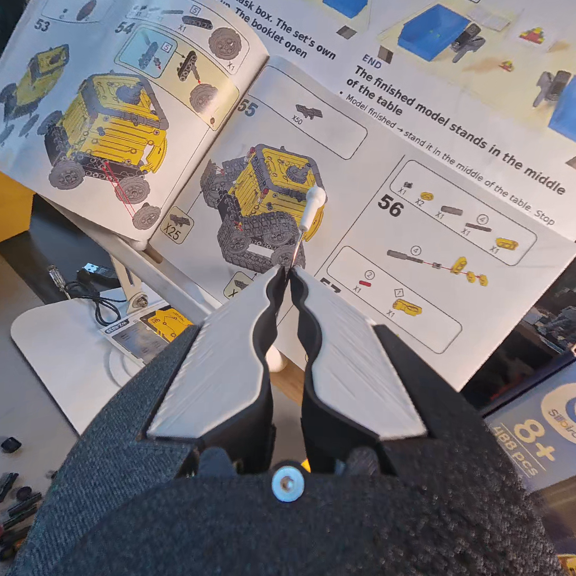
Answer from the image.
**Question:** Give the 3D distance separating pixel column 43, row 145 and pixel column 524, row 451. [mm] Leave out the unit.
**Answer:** 390

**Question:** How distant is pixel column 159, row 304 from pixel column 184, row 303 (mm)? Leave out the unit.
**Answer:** 220

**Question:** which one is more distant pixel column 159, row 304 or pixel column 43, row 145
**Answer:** pixel column 159, row 304

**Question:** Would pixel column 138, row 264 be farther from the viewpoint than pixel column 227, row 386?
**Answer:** Yep

